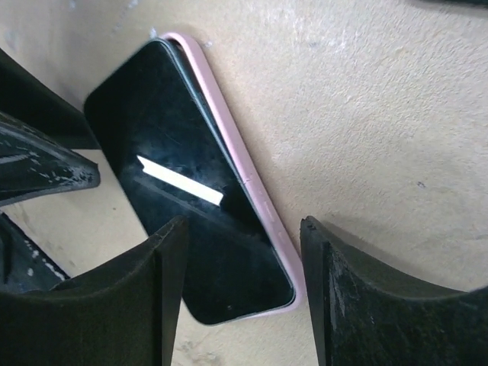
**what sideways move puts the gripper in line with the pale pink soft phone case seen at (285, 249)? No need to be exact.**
Right by 2cm.

